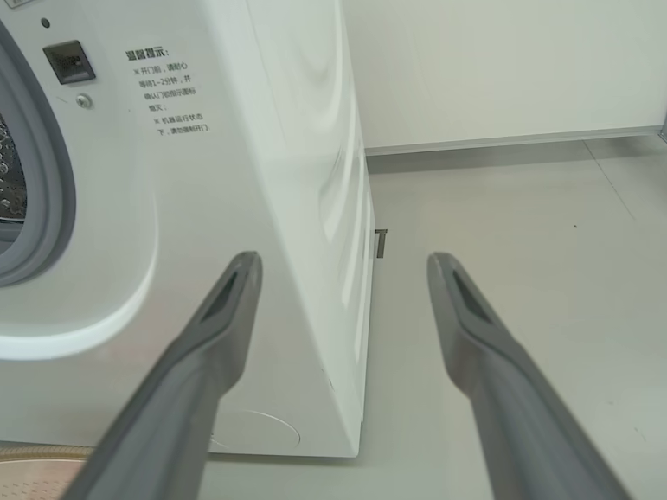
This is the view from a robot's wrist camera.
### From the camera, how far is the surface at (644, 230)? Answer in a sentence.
From where the picture was taken, the surface at (644, 230) is about 67.1 cm away.

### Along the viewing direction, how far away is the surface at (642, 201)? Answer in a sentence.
The surface at (642, 201) lies at roughly 72.4 cm from the camera.

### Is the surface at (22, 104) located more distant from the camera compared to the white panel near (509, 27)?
no

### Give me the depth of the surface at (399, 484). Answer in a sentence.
Relative to the camera, the surface at (399, 484) sits at a depth of 44.7 cm.

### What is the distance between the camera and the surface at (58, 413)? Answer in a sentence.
From the lens, the surface at (58, 413) is about 44.3 cm away.

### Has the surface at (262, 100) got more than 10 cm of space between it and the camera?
yes

